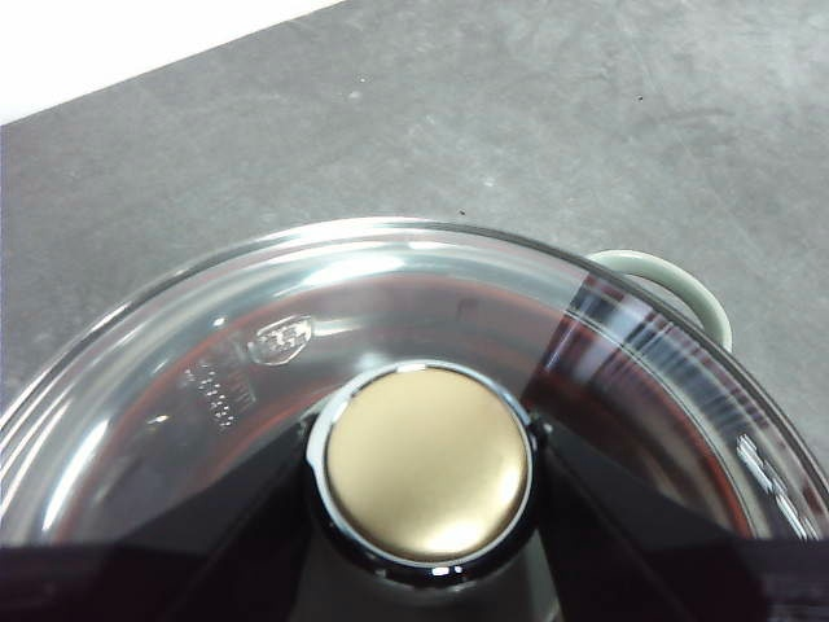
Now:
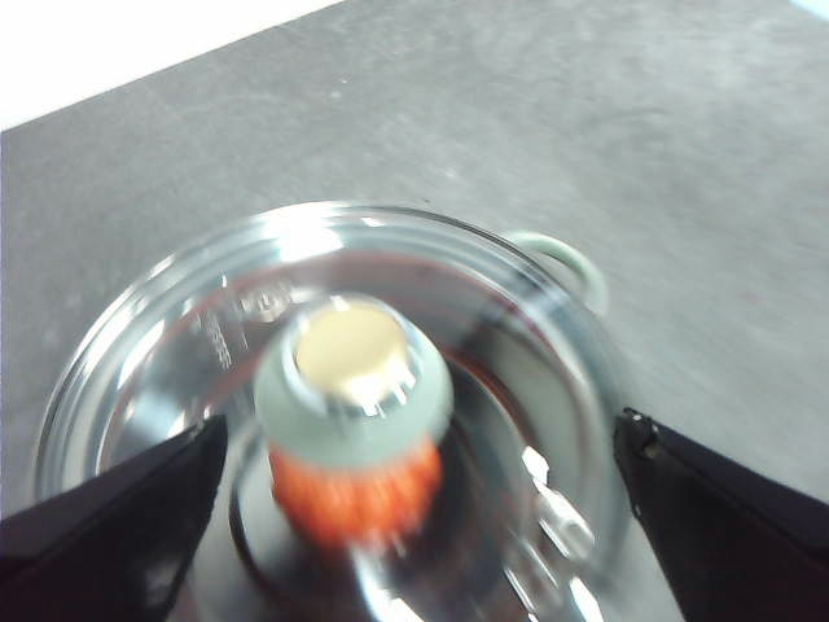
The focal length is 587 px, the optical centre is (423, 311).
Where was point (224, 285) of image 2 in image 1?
[225, 322]
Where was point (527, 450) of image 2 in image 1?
hidden
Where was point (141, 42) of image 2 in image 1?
[134, 37]
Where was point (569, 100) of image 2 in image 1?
[617, 100]
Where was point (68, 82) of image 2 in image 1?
[49, 81]
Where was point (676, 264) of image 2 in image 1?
[762, 286]
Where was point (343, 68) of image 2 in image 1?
[362, 66]
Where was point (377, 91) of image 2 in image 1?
[401, 91]
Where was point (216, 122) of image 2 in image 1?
[219, 125]
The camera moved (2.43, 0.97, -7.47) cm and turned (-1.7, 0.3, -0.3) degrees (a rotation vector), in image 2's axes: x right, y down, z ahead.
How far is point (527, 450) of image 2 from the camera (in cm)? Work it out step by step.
In image 1: hidden, so can't triangulate
Estimated depth ≈ 30.8 cm
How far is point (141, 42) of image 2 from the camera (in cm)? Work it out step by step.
In image 1: (134, 37)
Lens distortion: small
With the camera's turn undone = (134, 37) rotated by (1.7, -0.3, 0.3) degrees = (127, 13)
Parallax in y = 13 - 42 = -29 px
Pixels from centre = 13 - 311 = -298 px
Depth = (focal length × move down - pixels from centre × move ahead) / parallax = (587 × 0.97 - (-298) × (-7.47)) / (-29) = (569.39 - 2226.06) / (-29) = -1656.67 / (-29) = 57.1 cm
